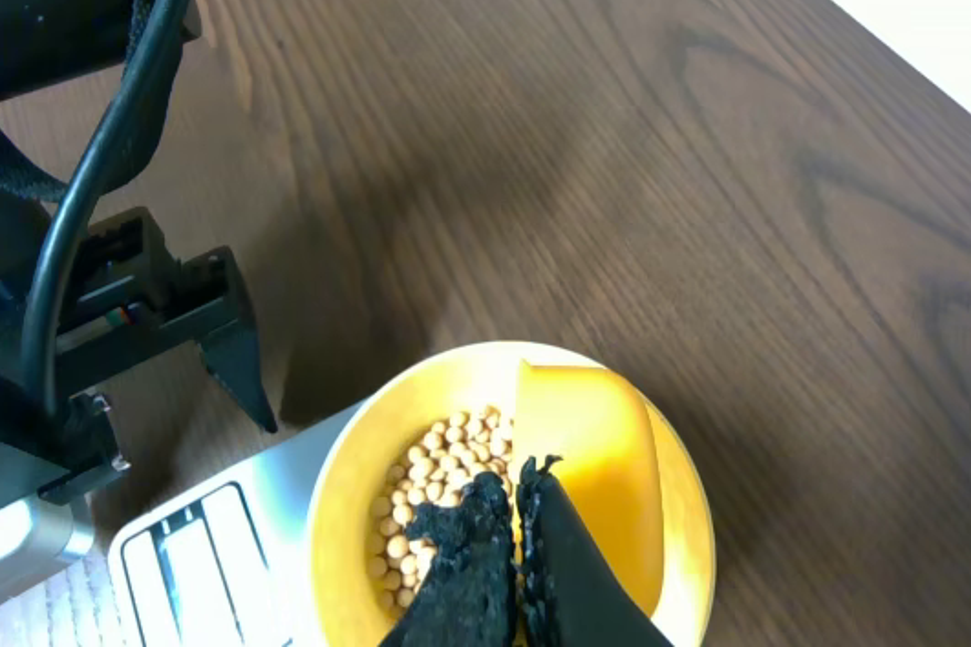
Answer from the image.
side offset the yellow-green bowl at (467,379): 0.4 inches to the left.
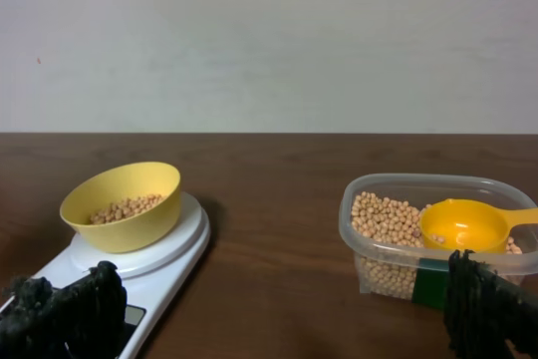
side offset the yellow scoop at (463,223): 6.6 inches to the right.
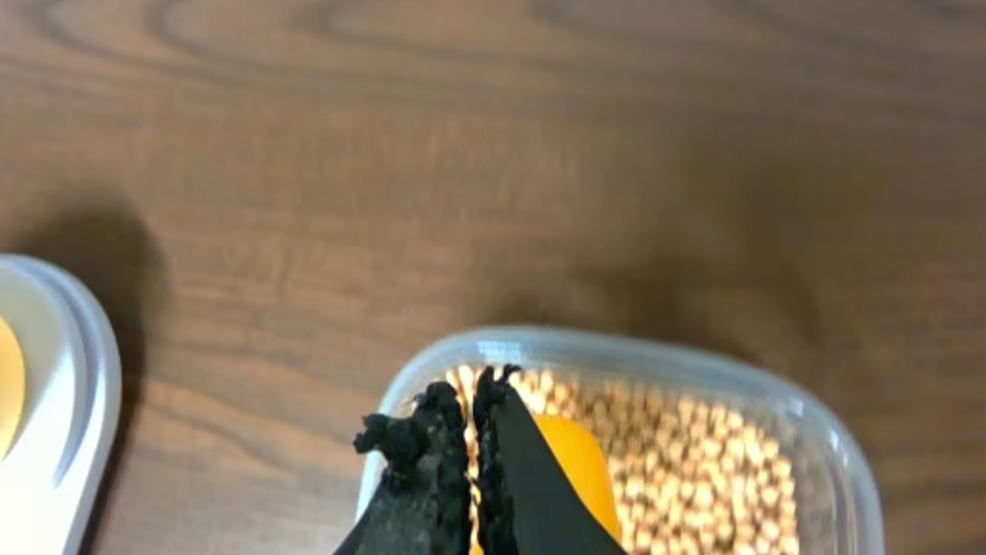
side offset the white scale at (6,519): 7.8 inches to the left.
